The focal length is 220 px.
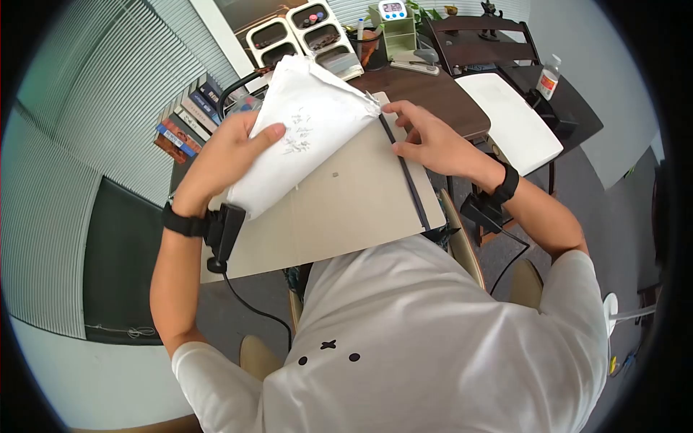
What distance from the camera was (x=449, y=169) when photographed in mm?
248

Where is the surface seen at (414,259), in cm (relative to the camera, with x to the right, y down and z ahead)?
(12.2, 6.3, 30.9)

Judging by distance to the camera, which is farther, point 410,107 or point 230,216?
point 410,107

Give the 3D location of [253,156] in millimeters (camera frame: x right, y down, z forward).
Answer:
(-89, -67, 233)

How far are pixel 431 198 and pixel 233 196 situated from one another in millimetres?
284

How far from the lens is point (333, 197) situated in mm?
375

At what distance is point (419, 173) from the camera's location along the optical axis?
0.338 meters

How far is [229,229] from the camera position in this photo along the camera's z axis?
0.251m

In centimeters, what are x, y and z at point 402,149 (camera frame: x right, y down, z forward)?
(10.0, -9.6, 29.4)

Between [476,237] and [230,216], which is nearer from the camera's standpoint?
[230,216]

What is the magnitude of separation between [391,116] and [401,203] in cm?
17.9

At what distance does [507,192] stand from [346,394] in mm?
306

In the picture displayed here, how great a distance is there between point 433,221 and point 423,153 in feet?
0.340

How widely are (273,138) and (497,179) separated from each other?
0.280 meters

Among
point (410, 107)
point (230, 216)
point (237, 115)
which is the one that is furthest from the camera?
point (410, 107)

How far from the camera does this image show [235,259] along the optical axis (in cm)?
39.1

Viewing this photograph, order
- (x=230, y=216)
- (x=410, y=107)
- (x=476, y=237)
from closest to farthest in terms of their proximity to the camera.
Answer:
(x=230, y=216)
(x=410, y=107)
(x=476, y=237)

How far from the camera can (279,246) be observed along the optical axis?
0.372m

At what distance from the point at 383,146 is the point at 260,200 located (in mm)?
241

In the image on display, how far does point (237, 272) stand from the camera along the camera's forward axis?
1.244 ft

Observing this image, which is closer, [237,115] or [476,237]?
[237,115]

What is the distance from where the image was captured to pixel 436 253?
0.325 m

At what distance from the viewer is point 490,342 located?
0.146 metres
